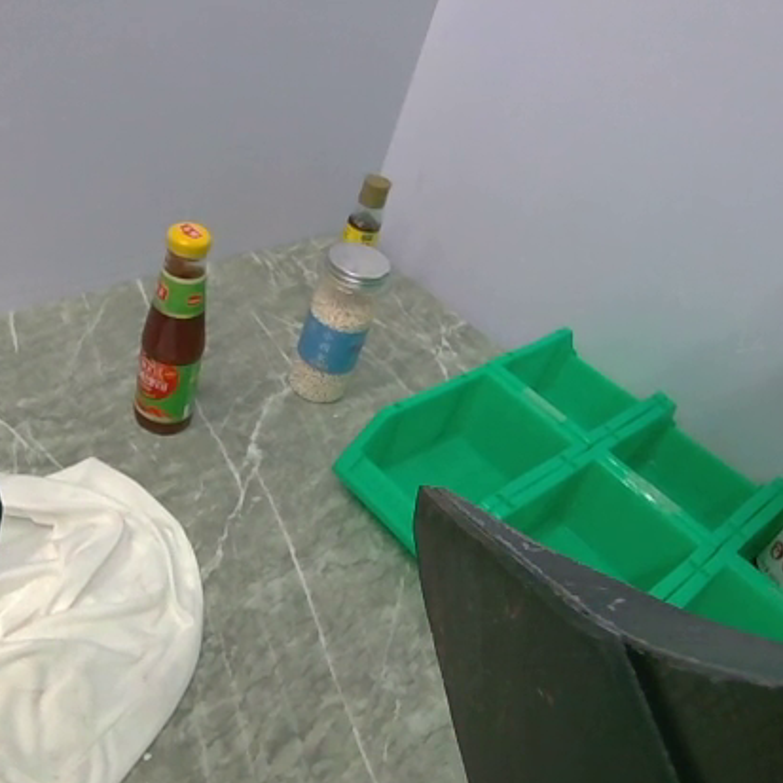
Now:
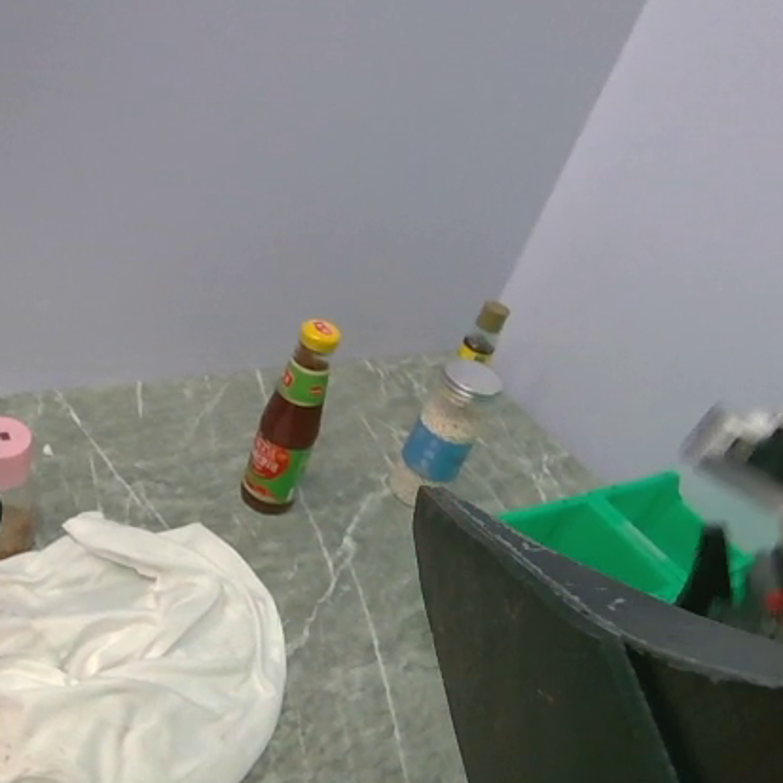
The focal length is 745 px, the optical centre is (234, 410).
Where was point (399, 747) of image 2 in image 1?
[325, 652]
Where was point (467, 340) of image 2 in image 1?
[352, 219]
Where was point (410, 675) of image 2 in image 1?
[329, 576]
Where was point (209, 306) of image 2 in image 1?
[72, 218]
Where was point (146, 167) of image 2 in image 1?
out of view
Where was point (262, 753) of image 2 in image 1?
[188, 685]
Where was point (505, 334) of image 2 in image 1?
[389, 208]
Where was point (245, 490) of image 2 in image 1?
[138, 413]
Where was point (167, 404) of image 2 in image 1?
[44, 332]
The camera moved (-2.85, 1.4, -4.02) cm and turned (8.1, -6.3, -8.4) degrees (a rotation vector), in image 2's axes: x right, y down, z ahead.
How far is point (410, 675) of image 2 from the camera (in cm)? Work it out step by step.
In image 1: (329, 576)
Lens distortion: small
Corrected for the turn = (329, 576) rotated by (-8.1, 6.3, 8.4) degrees = (385, 714)
Disparity in y = 714 - 675 = 39 px
Pixels from centre = 714 - 410 = 304 px
Depth = (focal length * move down - pixels from centre * move ahead) / disparity = (745 * 1.4 - 304 * (-4.02)) / 39 = (1043 - (-1222.08)) / 39 = 2265.08 / 39 = 58.1 cm
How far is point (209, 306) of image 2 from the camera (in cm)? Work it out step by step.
In image 1: (72, 218)
Lens distortion: small
Corrected for the turn = (72, 218) rotated by (-8.1, 6.3, 8.4) degrees = (180, 314)
Disparity in x = 180 - 209 = -29 px
Pixels from centre = 180 - 234 = -54 px
Depth = (focal length * move right - pixels from centre * move ahead) / disparity = (745 * (-2.85) - (-54) * (-4.02)) / (-29) = (-2123.25 - 217.08) / (-29) = -2340.33 / (-29) = 80.7 cm
